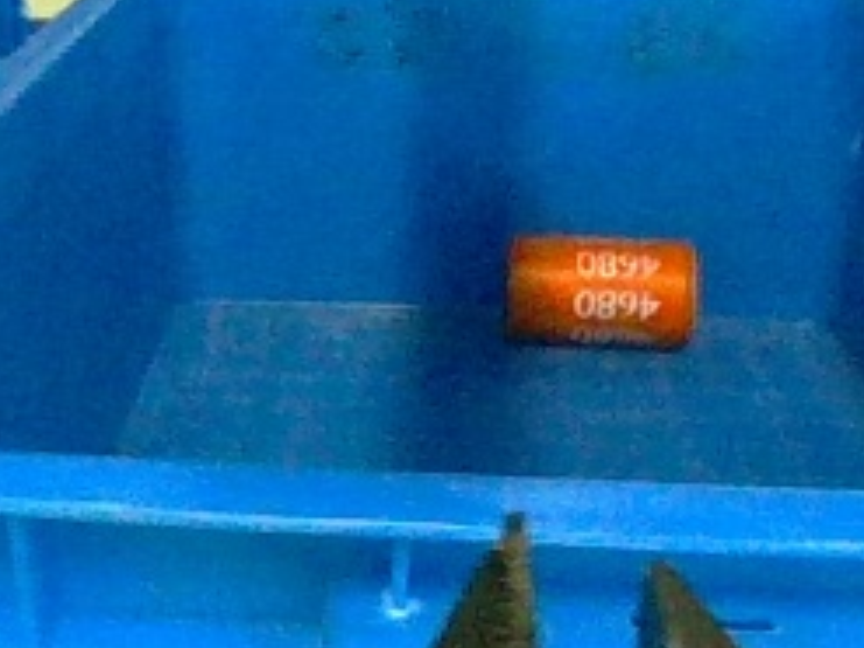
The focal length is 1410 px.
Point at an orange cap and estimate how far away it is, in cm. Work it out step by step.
Location: (592, 292)
Edges: (508, 287), (696, 296)
Apparent size = sqrt((696 - 508)^2 + (296 - 287)^2) = 188 px
Real size ≈ 7.7 cm
Depth = focal length * real size / apparent size = 1410 * 7.7 / 188 = 57.8 cm
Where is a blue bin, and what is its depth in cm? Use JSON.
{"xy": [71, 495], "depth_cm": 18.6}
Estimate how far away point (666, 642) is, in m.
0.086
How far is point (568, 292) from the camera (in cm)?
57.9
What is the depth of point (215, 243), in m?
0.617
